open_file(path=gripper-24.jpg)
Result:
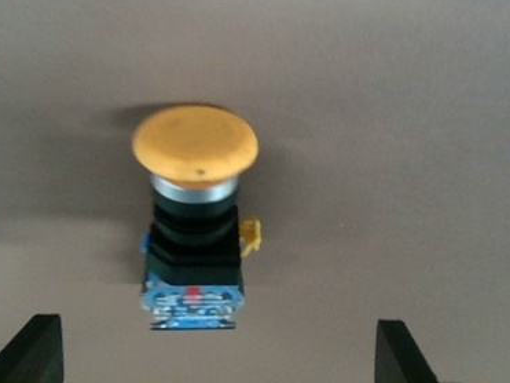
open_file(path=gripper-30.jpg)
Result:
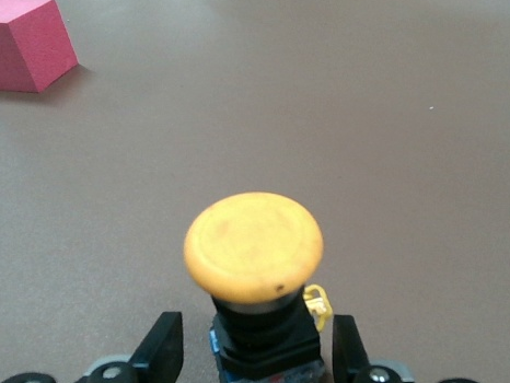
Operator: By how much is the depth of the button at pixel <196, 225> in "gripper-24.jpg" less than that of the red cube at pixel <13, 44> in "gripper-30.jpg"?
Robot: 15.2 cm
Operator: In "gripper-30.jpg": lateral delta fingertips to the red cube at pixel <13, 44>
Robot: 20.1 cm to the left
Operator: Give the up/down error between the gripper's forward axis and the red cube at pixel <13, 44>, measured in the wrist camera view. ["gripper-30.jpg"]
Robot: 16.1 cm up
